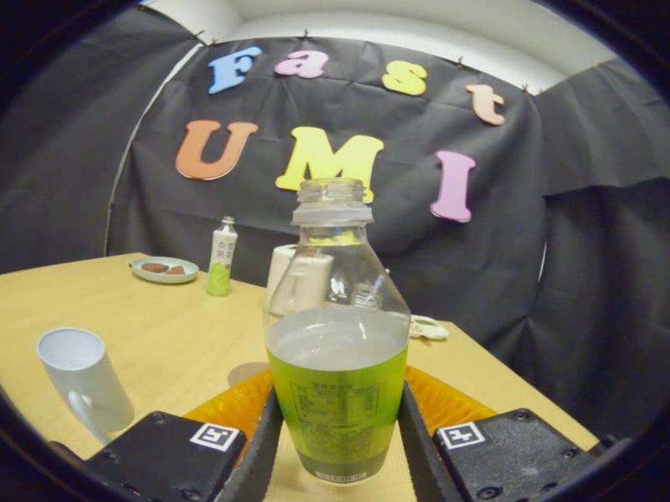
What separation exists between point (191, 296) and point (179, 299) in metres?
0.04

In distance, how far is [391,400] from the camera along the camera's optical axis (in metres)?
0.10

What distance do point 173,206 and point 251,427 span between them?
3.241 ft

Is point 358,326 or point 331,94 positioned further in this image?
point 331,94

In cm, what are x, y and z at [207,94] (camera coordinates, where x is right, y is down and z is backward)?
(-58.1, -82.1, -82.1)

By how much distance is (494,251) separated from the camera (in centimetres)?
78.6

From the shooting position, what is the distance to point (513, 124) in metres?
0.74

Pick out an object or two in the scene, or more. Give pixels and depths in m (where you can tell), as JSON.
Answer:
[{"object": "uncapped bottle", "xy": [337, 345], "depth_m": 0.088}, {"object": "orange coaster", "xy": [443, 403], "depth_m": 0.088}, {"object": "white cup", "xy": [83, 377]}]

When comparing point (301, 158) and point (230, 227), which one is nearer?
point (230, 227)

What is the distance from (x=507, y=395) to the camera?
0.30m

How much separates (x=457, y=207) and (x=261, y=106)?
871mm

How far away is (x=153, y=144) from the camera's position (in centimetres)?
80.6

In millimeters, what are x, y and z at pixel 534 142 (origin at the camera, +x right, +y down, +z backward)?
(844, -552, -736)

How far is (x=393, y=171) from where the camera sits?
0.83 meters

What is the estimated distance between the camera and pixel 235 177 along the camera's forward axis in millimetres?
835

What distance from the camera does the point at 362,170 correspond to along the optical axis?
836 millimetres

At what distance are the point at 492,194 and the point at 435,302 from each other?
50.8 centimetres

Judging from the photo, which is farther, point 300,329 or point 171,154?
point 171,154
